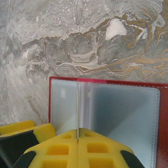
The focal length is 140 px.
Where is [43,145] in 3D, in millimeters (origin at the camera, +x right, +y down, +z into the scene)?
(-21, 31, 69)

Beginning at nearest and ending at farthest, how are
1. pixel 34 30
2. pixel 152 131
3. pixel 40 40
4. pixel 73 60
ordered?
pixel 152 131 → pixel 73 60 → pixel 40 40 → pixel 34 30

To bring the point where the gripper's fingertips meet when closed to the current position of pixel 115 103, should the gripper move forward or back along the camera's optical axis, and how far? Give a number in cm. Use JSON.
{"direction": "forward", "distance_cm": 2.4}

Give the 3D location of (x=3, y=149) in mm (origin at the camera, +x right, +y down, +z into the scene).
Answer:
(-74, 60, 120)

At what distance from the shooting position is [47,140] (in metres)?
0.074

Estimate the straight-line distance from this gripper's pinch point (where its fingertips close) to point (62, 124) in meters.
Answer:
0.070

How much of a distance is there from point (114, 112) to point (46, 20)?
18.2 cm

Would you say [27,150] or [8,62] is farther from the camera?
[8,62]

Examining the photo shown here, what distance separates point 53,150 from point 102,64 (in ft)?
0.291

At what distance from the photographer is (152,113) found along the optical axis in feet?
0.314

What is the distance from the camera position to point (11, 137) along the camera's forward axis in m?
0.127

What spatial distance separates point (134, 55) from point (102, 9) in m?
0.059

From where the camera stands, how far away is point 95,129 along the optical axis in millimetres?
132

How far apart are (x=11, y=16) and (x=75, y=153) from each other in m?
0.436

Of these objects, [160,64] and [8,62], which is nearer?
[160,64]

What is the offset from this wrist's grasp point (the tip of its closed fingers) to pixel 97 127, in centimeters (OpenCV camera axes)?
(1.7, 0.5, 3.7)

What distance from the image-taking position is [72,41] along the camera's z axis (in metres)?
0.168

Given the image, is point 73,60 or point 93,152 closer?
point 93,152

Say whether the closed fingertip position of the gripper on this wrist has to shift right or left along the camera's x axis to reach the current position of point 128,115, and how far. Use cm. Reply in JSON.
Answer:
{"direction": "right", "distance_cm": 3.9}

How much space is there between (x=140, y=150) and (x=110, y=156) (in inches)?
2.14

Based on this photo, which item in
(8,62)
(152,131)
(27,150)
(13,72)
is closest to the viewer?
(27,150)

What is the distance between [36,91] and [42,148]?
0.195 metres

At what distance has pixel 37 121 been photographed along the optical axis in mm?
243

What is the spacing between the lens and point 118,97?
115mm

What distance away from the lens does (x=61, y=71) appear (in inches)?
7.28

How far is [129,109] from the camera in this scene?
0.108 m

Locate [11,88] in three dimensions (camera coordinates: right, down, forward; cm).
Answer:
(-20.9, 1.4, 37.9)
